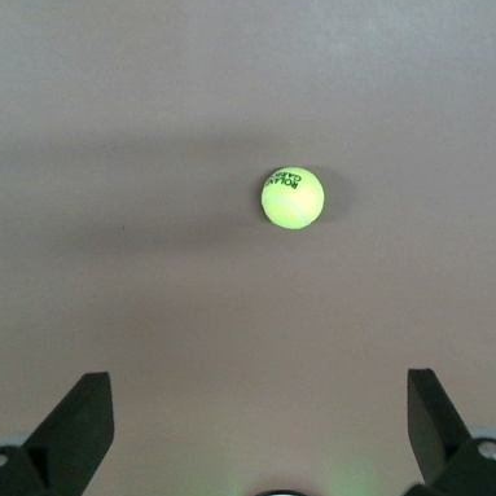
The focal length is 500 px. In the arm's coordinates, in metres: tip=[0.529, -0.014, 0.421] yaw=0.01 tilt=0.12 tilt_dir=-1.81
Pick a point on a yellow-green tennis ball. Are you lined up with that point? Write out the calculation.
Yellow-green tennis ball: pixel (294, 193)
Going straight down, the gripper lands at: (290, 168)
Gap right in the picture ~ 0.005 m
Gap up in the picture ~ -0.023 m
Picture right, in the arm's axes = (cos(yaw), sin(yaw)) = (cos(0.01), sin(0.01)) = (1.000, 0.010)
Picture up, in the arm's axes = (-sin(yaw), cos(yaw)) = (-0.010, 1.000)
Move = gap right * picture right + gap up * picture up = 0.005 * (1.000, 0.010) + (-0.023) * (-0.010, 1.000) = (0.005, -0.023) m
New position = tip + move = (0.529, -0.014) + (0.005, -0.023) = (0.534, -0.037) m
Length of the move = sqrt(0.005**2 + (-0.023)**2) = 0.024 m
Lined up (within 0.02 m)? 0.024 >= 0.02, so no
